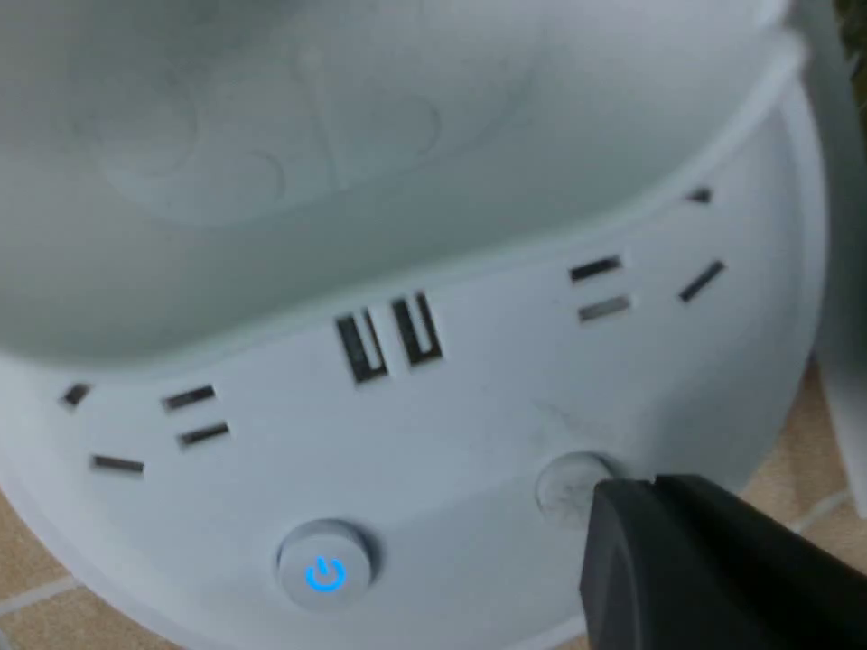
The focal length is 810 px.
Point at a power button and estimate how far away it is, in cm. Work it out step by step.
Location: (324, 558)
Edges: (278, 575), (368, 556)
Size in the image = √((368 - 278)² + (575 - 556)²) = 92 px
Real size ≈ 1.5 cm
Distance from the camera = focal length · real size / size in the image = 810 · 1.5 / 92 = 13.2 cm
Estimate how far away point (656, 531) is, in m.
0.10
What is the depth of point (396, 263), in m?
0.07
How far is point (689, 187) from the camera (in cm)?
6.2
